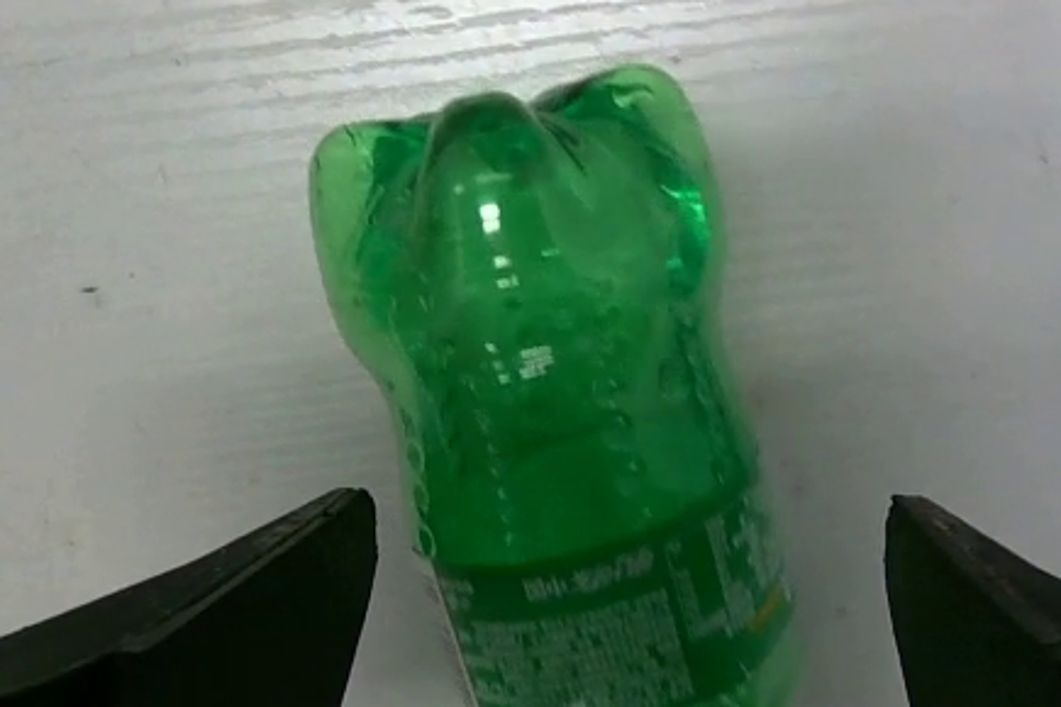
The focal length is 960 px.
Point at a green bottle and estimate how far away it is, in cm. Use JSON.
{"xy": [523, 254], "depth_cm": 12.7}
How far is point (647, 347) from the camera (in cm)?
13.9
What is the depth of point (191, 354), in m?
0.18
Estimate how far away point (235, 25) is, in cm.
16.8
